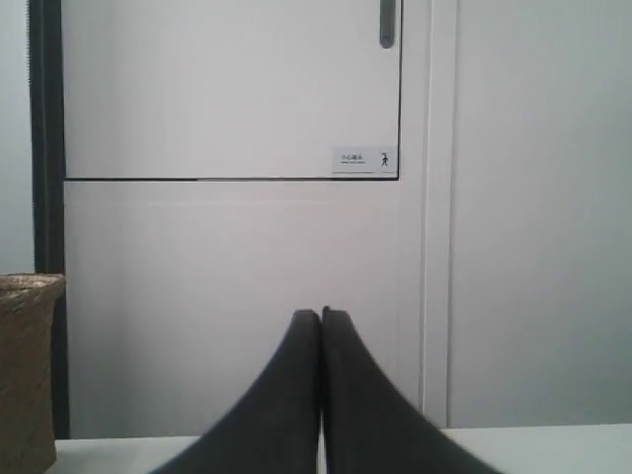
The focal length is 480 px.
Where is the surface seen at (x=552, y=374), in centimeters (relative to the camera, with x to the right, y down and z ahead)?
(56.7, 38.0, 117.0)

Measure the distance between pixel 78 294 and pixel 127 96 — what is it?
0.47m

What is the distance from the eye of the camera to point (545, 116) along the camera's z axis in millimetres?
1110

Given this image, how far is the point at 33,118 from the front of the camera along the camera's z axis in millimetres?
1094

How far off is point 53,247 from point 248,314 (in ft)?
1.53

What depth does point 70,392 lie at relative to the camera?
115.3 centimetres

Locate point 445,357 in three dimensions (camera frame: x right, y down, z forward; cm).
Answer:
(31.5, 34.2, 116.9)

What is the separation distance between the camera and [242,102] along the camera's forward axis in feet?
3.69

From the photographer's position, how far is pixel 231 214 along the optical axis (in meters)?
1.14

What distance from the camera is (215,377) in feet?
3.78

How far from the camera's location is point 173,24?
44.07 inches

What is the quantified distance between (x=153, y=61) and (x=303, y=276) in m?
0.61

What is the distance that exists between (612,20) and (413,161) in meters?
0.54

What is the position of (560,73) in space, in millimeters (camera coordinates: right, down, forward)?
(554, -319, 1104)

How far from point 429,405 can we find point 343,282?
1.200ft

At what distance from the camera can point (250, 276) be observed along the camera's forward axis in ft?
3.76

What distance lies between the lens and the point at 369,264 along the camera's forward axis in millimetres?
1146

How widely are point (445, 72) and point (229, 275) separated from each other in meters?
0.68
